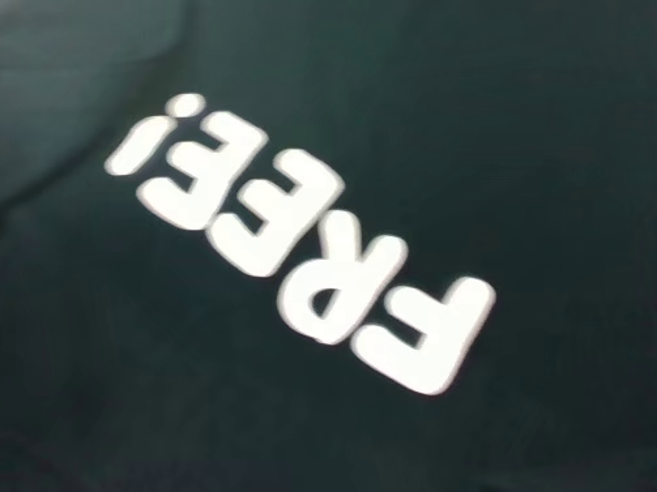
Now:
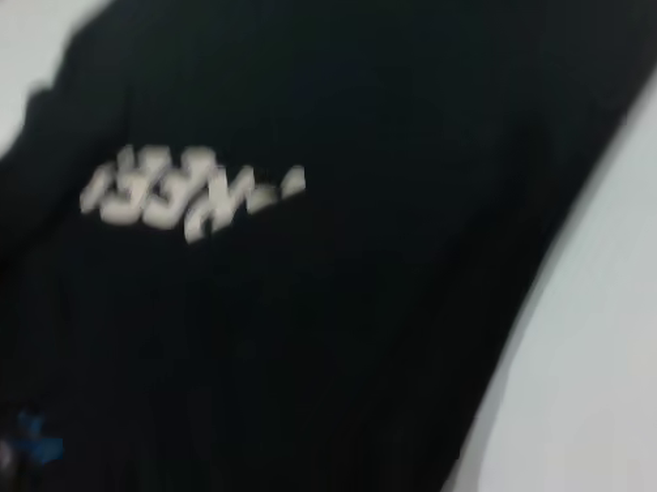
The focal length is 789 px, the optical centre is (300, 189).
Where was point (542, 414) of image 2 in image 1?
out of view
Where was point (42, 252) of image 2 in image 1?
[46, 229]
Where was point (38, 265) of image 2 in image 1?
[39, 252]
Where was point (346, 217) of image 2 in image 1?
[559, 417]
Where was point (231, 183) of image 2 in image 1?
[361, 247]
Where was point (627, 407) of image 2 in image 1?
out of view
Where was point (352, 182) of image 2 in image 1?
[571, 348]
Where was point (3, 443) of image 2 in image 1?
out of view
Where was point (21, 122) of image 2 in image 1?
out of view
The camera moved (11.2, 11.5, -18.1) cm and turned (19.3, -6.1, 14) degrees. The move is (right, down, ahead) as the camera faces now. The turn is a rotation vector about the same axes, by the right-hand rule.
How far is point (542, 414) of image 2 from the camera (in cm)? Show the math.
Match in image 1: out of view, so can't triangulate
Depth: about 28.3 cm
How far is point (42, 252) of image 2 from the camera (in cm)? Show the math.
Match in image 1: (46, 229)
Lens distortion: small
With the camera's turn undone = (46, 229) rotated by (-19.3, 6.1, -14) degrees = (169, 559)
Parallax in y = 559 - 252 = 307 px
Pixels from centre = 559 - 189 = 370 px
Depth = (focal length * move down - pixels from centre * move ahead) / parallax = (789 * 11.5 - 370 * (-18.1)) / 307 = (9073.5 - (-6697)) / 307 = 15770.5 / 307 = 51.4 cm
